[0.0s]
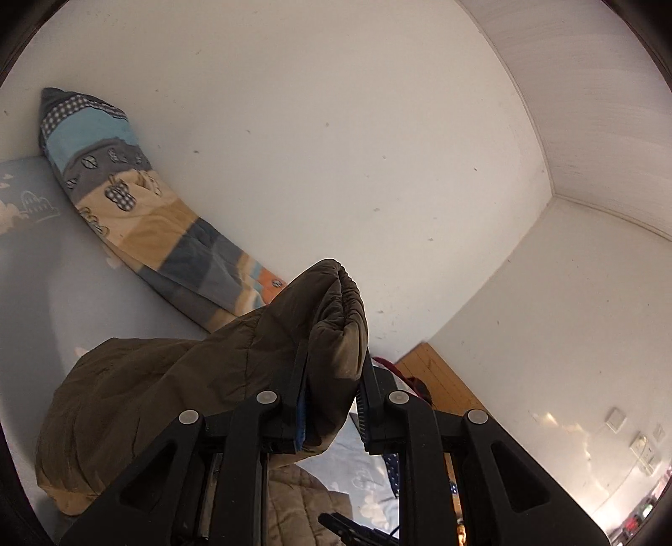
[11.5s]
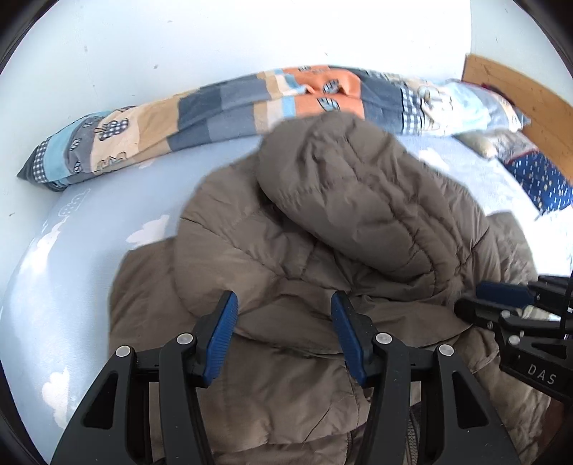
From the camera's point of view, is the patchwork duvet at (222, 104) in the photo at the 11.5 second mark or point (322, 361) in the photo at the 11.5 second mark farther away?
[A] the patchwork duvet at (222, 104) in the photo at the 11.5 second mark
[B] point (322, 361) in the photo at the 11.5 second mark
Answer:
A
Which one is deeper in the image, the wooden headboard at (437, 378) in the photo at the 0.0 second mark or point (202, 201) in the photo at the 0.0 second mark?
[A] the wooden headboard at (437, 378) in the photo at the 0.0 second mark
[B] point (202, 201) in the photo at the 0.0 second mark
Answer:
A
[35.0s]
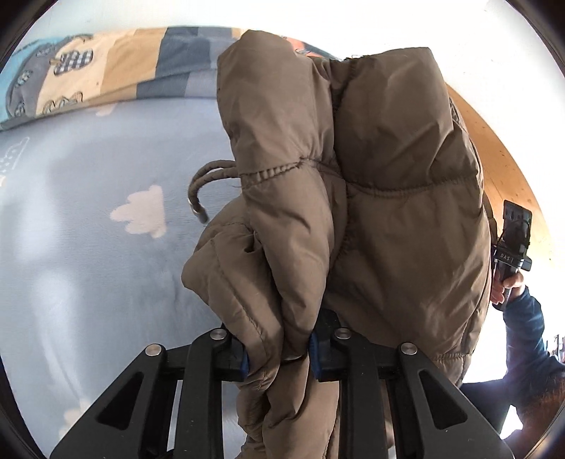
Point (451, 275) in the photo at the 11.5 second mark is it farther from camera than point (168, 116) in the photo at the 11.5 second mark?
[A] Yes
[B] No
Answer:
B
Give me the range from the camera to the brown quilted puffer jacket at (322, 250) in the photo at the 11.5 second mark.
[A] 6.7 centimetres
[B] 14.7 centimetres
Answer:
B
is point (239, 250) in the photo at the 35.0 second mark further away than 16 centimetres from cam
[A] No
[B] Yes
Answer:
A
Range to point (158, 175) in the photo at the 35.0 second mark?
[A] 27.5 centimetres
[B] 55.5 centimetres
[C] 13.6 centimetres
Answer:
A
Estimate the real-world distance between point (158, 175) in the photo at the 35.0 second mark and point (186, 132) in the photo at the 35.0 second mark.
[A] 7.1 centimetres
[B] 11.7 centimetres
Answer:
B
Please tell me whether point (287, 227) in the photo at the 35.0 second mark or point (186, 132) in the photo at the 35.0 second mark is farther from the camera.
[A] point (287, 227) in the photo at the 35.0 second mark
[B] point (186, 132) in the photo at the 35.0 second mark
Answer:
B
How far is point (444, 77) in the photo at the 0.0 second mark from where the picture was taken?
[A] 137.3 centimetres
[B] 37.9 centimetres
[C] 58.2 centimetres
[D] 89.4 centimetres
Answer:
D
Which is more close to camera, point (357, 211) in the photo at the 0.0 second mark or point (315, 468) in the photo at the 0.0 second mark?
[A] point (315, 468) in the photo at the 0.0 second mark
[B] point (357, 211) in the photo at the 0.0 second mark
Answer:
A
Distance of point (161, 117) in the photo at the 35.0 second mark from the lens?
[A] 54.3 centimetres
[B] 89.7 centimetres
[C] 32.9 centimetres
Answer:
C
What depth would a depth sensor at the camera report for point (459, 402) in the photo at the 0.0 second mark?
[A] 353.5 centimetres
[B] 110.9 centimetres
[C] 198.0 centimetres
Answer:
B
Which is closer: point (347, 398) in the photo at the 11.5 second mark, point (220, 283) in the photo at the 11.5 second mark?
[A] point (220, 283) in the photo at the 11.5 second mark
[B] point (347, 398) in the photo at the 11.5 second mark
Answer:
B
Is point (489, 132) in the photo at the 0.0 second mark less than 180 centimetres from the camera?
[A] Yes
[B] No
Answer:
A
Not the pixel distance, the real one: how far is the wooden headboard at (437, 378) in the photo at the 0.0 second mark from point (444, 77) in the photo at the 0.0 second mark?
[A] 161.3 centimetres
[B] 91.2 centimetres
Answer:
A
